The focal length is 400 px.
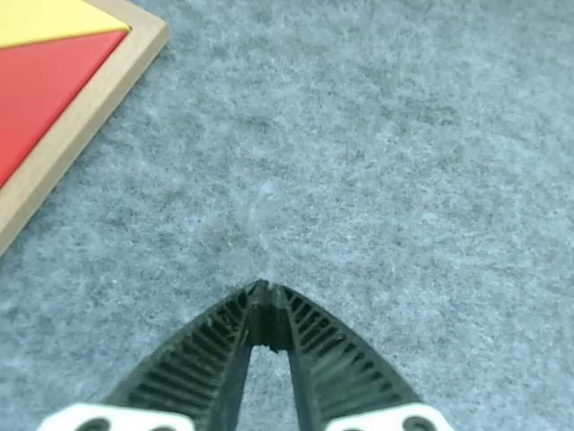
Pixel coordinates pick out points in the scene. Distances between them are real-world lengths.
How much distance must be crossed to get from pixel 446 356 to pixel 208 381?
101 millimetres

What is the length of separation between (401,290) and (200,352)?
8.8 cm

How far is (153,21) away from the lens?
0.16m

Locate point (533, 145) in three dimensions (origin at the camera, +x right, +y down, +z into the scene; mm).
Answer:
(105, -31, 181)

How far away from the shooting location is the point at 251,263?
0.15 metres

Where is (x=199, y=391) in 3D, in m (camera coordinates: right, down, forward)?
(-0.020, 0.036, 0.083)

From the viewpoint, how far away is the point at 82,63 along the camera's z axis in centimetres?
15.2

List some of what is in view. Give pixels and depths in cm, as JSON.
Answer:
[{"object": "wooden tray", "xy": [81, 120], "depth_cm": 14.6}, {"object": "fuzzy grey tabletop", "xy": [377, 161], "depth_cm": 16.9}]

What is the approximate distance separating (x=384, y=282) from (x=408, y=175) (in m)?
0.05

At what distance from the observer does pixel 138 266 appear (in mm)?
144

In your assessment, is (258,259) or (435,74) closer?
(258,259)

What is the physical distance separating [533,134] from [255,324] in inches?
6.05

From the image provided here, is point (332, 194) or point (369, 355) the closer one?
point (369, 355)

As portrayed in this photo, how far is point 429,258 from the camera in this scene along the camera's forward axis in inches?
6.32

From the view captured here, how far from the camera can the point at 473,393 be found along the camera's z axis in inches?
5.87

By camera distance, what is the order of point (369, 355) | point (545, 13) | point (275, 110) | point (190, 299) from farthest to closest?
1. point (545, 13)
2. point (275, 110)
3. point (190, 299)
4. point (369, 355)

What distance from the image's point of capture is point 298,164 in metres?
0.16

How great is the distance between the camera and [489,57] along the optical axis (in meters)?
0.19
